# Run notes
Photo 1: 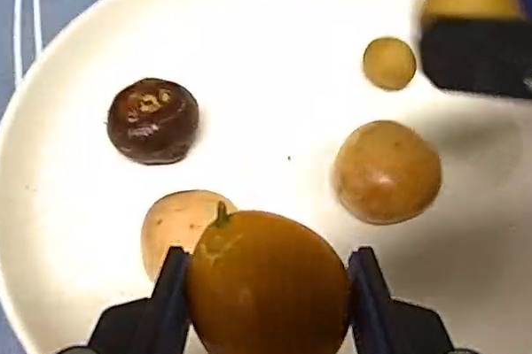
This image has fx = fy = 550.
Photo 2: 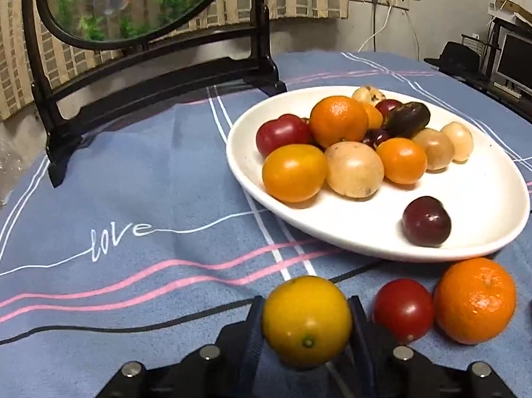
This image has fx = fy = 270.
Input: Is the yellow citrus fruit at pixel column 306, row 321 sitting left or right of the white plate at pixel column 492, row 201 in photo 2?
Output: Left.
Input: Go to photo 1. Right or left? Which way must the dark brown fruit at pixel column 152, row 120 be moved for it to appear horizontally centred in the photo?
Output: Right.
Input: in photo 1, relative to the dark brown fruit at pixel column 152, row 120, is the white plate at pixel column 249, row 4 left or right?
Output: Right.
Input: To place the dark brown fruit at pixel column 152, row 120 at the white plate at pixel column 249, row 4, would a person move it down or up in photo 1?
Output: Up.
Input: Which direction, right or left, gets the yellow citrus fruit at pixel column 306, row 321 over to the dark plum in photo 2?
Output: Right.
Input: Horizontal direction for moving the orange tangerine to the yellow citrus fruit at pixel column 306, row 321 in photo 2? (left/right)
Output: Left.
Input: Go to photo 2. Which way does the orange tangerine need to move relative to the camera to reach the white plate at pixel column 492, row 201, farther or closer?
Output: Farther.
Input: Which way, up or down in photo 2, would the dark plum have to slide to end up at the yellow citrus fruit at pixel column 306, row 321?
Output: Down.
